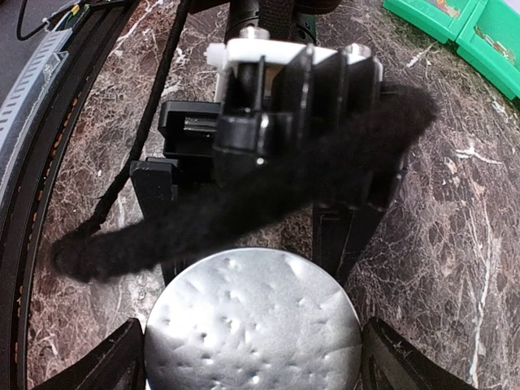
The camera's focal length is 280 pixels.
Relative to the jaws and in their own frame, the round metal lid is 0.0 cm left, 0.8 cm up and 0.3 cm forward.
